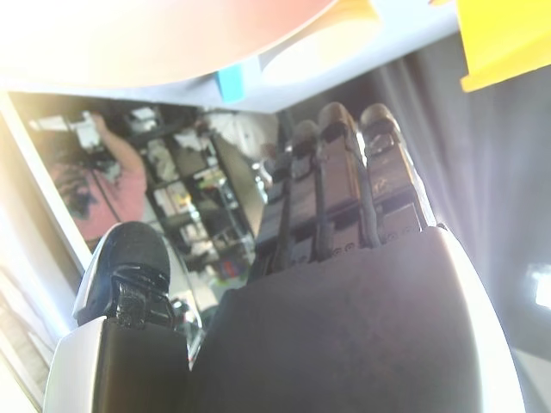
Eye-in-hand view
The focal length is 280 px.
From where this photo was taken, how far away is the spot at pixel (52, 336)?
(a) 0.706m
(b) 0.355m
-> b
